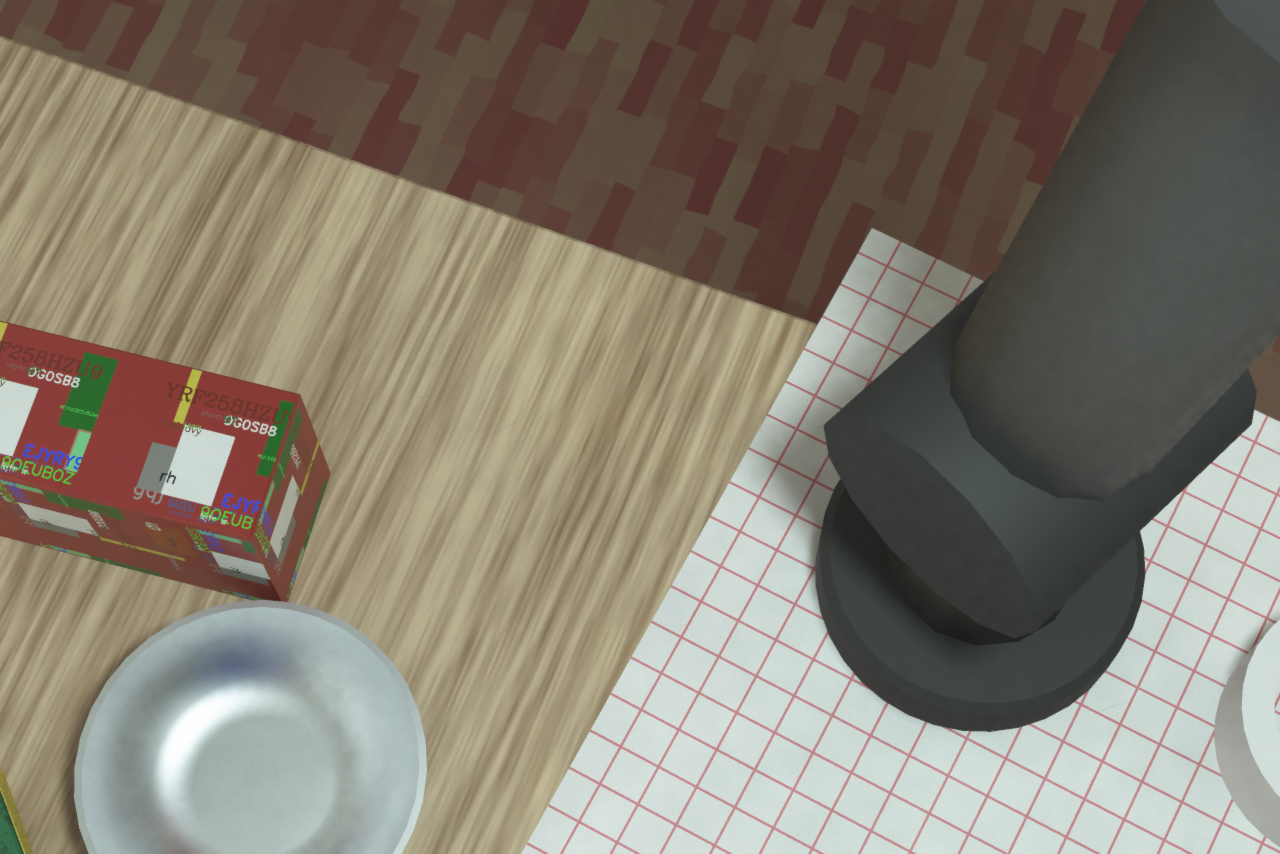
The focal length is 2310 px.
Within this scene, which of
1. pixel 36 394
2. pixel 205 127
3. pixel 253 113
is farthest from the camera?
pixel 253 113

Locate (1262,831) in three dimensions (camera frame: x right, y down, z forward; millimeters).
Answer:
(250, 162, 926)

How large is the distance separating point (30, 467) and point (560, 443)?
0.225 metres

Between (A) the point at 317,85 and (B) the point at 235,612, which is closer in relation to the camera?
(B) the point at 235,612

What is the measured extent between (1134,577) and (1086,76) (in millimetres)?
1122

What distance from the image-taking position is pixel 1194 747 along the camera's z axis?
942 millimetres

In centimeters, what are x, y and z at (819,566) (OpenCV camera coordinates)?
(7.3, 5.7, 94.0)

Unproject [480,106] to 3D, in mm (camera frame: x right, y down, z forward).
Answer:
(-136, -274, 1972)

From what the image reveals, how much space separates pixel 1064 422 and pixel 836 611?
259mm

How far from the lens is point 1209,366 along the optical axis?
2.055 ft

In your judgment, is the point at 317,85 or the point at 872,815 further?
the point at 317,85

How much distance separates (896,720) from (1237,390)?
0.236 m

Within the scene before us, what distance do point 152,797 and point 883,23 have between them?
124.6 cm

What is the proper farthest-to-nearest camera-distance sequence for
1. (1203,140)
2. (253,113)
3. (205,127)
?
(253,113) > (205,127) > (1203,140)

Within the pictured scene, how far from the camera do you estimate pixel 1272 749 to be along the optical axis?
892 mm

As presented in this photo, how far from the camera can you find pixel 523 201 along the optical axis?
1.939 metres

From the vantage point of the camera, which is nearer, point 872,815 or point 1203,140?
point 1203,140

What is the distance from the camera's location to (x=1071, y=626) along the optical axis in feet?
3.033

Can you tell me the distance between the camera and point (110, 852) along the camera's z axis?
905mm

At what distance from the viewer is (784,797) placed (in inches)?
36.84

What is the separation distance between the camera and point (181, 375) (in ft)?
2.975

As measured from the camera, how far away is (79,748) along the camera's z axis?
91.2 centimetres

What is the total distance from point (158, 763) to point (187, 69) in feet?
3.795
